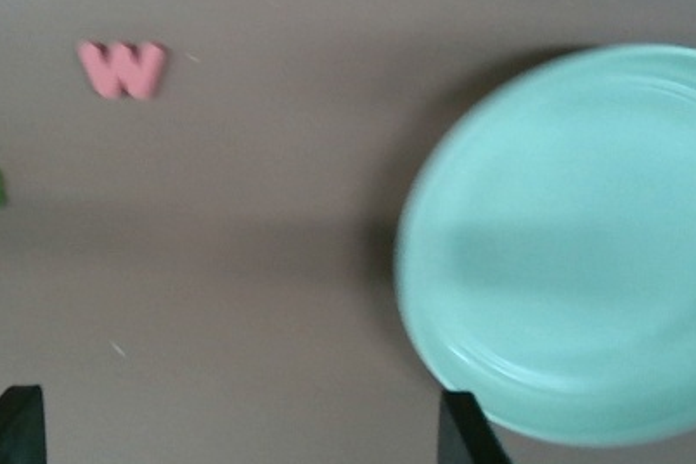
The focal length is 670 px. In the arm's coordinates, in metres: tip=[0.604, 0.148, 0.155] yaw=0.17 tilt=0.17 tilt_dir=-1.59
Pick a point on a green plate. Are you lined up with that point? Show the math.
Green plate: at (620, 262)
Going straight down, the gripper lands at: (276, 192)
Error right in the image ≈ 0.166 m
Error up in the image ≈ -0.035 m
Image right, in the arm's axes = (cos(yaw), sin(yaw)) = (cos(0.17), sin(0.17)) = (0.986, 0.169)
Image up, in the arm's axes = (-sin(yaw), cos(yaw)) = (-0.169, 0.986)
Move = error right · image right + error up · image up = 0.166 · (0.986, 0.169) + (-0.035) · (-0.169, 0.986) = (0.170, -0.006) m
Goal = tip + move = (0.604, 0.148) + (0.170, -0.006) = (0.774, 0.142) m
Distance to move = √(0.170² + (-0.006)²) = 0.170 m
Lined up (within 0.02 m)? 0.170 ≥ 0.02, so no
